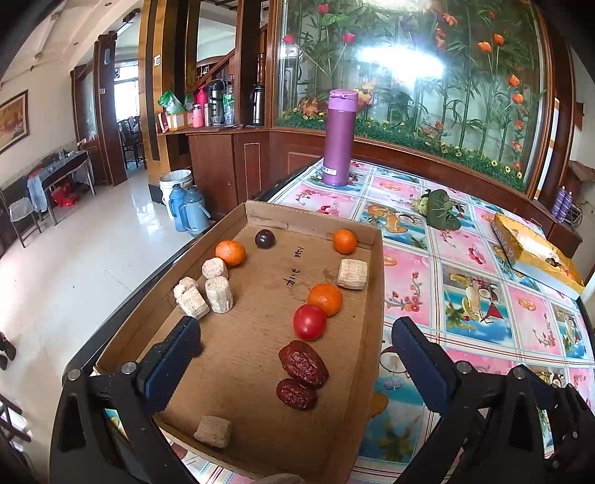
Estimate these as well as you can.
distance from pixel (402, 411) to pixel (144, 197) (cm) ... 282.7
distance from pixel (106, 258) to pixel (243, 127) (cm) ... 143.6
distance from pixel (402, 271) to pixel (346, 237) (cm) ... 8.9
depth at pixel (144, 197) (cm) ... 215.9
